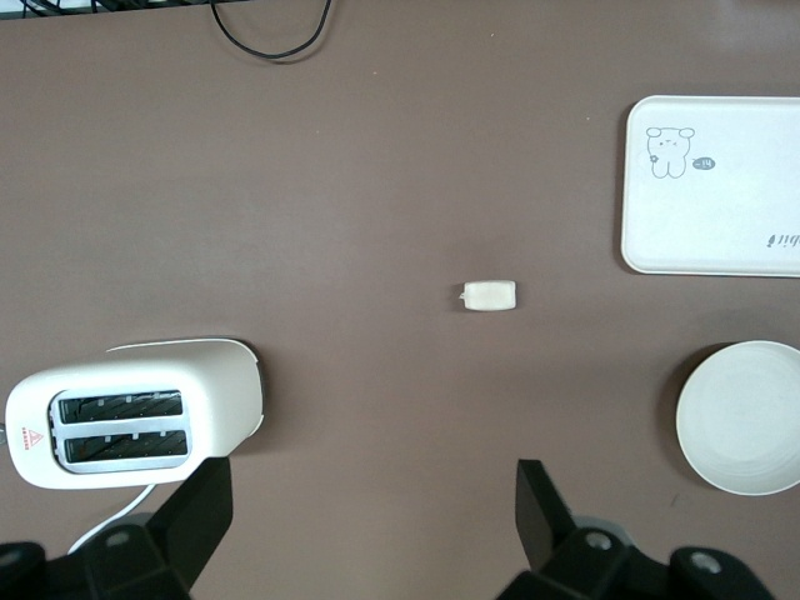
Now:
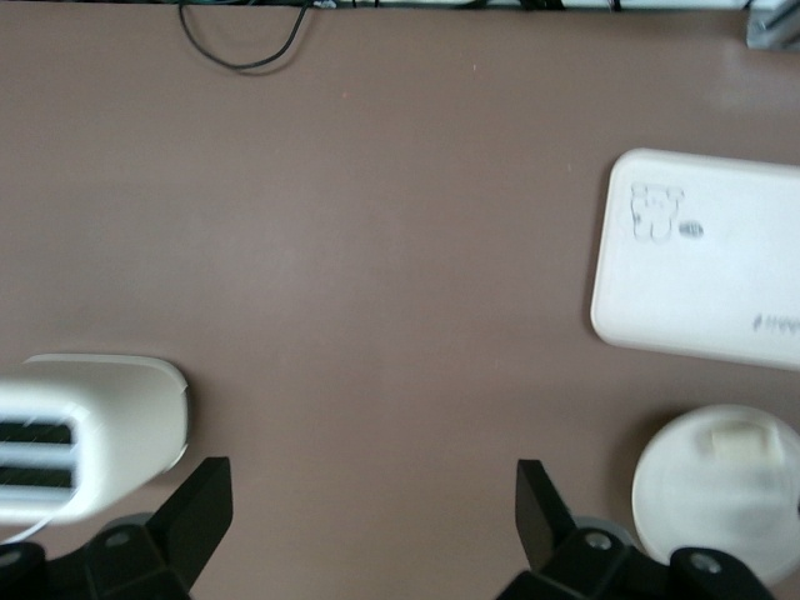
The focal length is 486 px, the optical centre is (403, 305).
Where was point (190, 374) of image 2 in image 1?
[259, 347]
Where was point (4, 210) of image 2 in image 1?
[65, 215]
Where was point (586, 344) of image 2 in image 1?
[620, 277]
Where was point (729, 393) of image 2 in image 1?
[751, 308]
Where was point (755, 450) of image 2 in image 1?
[780, 356]
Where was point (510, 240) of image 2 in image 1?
[541, 191]
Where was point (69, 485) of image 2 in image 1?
[183, 451]
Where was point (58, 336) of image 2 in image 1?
[129, 328]
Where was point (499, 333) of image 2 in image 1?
[540, 277]
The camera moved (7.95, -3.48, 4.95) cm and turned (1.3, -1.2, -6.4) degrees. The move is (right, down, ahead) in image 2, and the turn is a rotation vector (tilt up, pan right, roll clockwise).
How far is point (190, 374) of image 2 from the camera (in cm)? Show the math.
Match in image 1: (259, 347)
Lens distortion: small
Without the rotation = (259, 347) rotated by (-1.3, 1.2, 6.4) degrees = (265, 342)
Shift in x = 265 - 190 = 75 px
Pixels from centre = 265 - 403 = -138 px
Depth = (focal length * move right - pixels from centre * move ahead) / shift = (486 * 7.95 - (-138) * 4.95) / 75 = (3863.7 - (-683.1)) / 75 = 4546.8 / 75 = 60.6 cm
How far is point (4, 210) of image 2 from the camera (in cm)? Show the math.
Match in image 1: (65, 215)
Lens distortion: small
Without the rotation = (65, 215) rotated by (-1.3, 1.2, 6.4) degrees = (93, 192)
Shift in x = 93 - 4 = 89 px
Pixels from centre = 93 - 403 = -310 px
Depth = (focal length * move right - pixels from centre * move ahead) / shift = (486 * 7.95 - (-310) * 4.95) / 89 = (3863.7 - (-1534.5)) / 89 = 5398.2 / 89 = 60.7 cm
